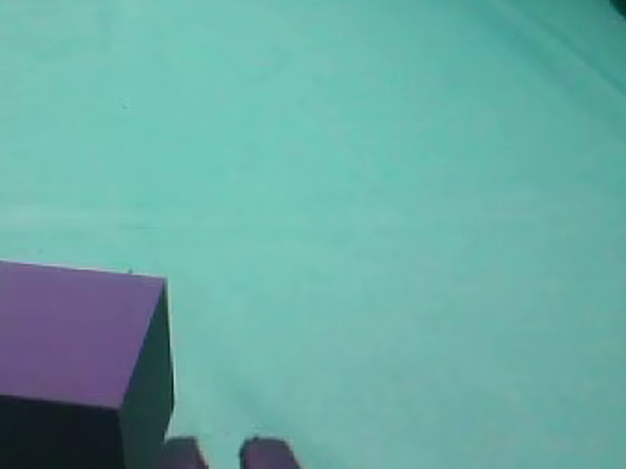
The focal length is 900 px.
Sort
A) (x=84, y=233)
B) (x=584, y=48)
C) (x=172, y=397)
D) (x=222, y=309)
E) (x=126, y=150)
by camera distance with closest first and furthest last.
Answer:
(x=172, y=397) → (x=222, y=309) → (x=84, y=233) → (x=126, y=150) → (x=584, y=48)

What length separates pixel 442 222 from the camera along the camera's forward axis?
15.21 inches

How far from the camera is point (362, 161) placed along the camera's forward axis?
0.421 meters

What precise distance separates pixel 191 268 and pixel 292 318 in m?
0.049

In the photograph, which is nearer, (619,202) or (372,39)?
(619,202)

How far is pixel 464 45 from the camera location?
51.4 cm

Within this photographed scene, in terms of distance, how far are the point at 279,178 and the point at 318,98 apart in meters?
0.074

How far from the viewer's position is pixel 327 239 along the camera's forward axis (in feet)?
1.230

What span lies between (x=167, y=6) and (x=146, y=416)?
349mm

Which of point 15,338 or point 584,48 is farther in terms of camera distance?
point 584,48

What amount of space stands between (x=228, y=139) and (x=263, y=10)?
0.148 m

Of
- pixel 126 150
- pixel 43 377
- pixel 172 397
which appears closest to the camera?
pixel 43 377

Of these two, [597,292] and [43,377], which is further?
[597,292]

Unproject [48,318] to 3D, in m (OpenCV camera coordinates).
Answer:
(-0.076, 0.024, 0.254)

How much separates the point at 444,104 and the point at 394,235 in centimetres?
11.2

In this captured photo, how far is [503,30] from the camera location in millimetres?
529

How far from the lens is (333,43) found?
51.5cm

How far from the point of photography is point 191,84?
47.5cm

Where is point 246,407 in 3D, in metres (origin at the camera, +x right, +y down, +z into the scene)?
(-0.022, 0.058, 0.302)

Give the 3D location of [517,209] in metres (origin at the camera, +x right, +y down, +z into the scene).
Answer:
(0.086, -0.011, 0.395)

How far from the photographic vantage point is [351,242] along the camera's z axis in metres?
0.373

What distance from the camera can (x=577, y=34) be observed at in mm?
525

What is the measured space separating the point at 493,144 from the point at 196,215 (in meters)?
0.147
